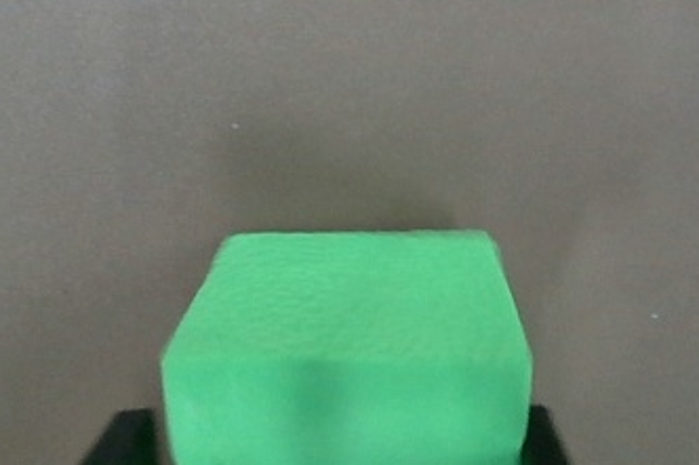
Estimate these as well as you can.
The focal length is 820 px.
on the wrist cam picture how far up or down is the green block at pixel x=346, y=371 from where the fingers aim
Use metres. Answer: Up by 0.030 m
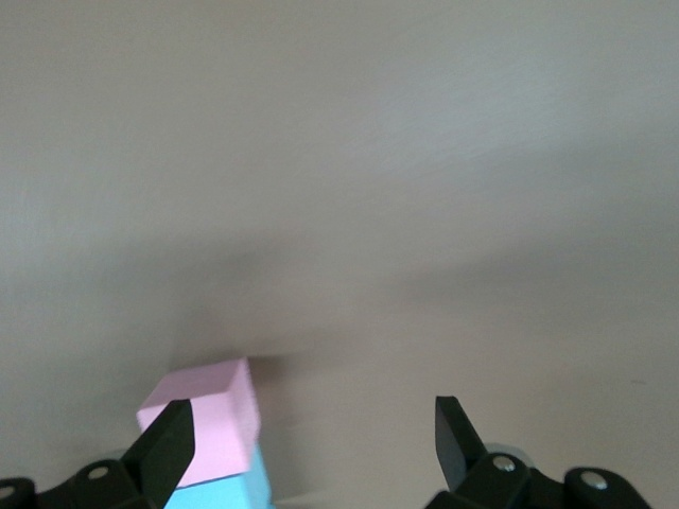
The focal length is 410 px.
on the wrist cam picture how far up or down is the light blue block at pixel x=246, y=490 from where the fingers aim
Use metres. Answer: Down by 0.116 m
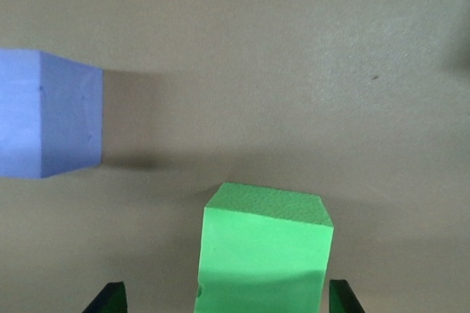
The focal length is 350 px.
on the wrist cam picture how far up or down is the green block at pixel x=265, y=236 from where the fingers aim
Use metres. Answer: Up by 0.031 m
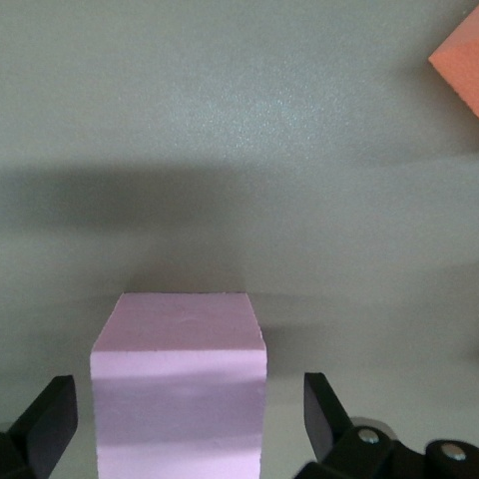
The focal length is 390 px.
on the wrist cam picture how far up or down is the pink block at pixel x=179, y=359 from where the fingers aim
Use metres. Answer: Up by 0.025 m
